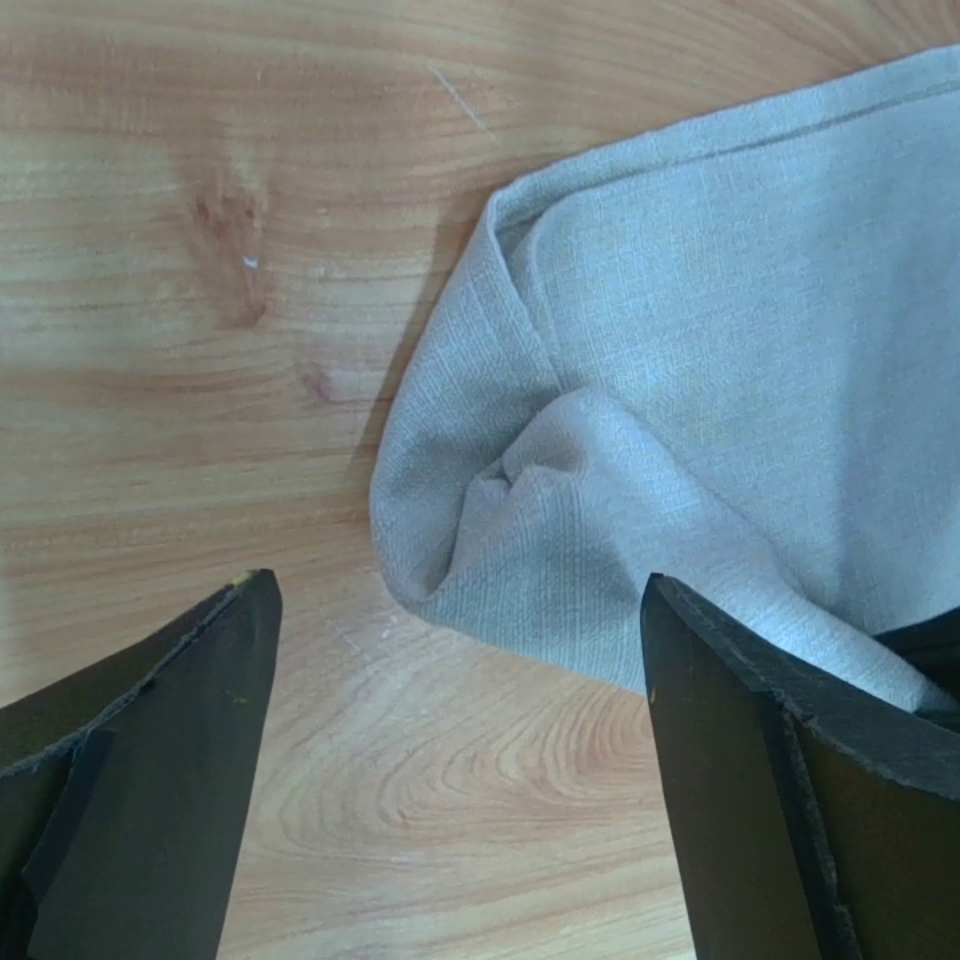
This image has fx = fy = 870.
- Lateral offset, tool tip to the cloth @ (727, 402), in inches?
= right by 2.6
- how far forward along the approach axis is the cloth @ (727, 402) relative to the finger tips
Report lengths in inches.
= 2.9
